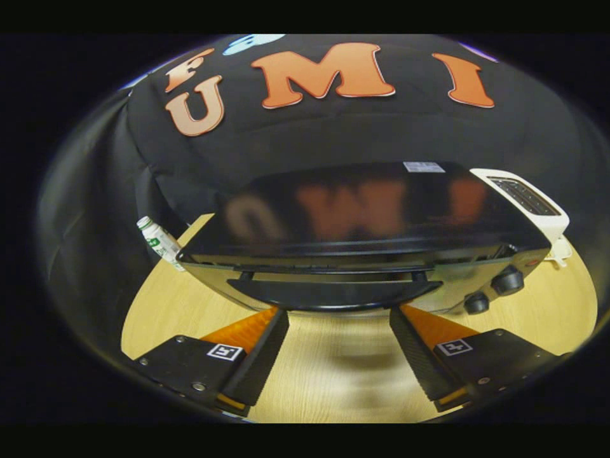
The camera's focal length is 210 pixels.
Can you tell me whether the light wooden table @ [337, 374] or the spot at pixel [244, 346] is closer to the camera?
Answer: the spot at pixel [244, 346]
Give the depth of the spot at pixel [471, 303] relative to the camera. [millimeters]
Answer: 161 millimeters
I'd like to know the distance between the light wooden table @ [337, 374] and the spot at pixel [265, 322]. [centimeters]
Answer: 20 centimeters
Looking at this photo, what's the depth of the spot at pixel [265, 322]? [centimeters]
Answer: 12 centimeters
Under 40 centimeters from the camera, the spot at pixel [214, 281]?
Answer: yes
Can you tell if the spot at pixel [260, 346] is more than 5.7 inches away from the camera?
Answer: no
